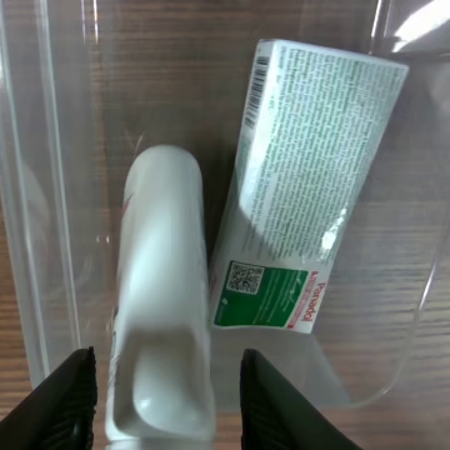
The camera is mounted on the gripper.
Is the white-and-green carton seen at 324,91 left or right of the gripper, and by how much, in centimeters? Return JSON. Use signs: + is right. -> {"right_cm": 5.4}
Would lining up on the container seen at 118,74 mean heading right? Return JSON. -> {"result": false}
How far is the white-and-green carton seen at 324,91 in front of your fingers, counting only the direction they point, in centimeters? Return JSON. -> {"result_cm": 7.5}
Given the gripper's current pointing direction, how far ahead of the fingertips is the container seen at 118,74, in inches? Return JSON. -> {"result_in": 4.3}
